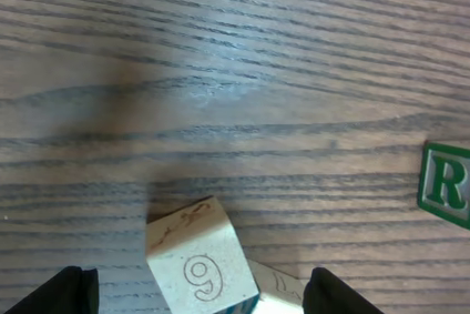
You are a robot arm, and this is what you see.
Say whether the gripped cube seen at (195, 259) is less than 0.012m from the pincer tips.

No

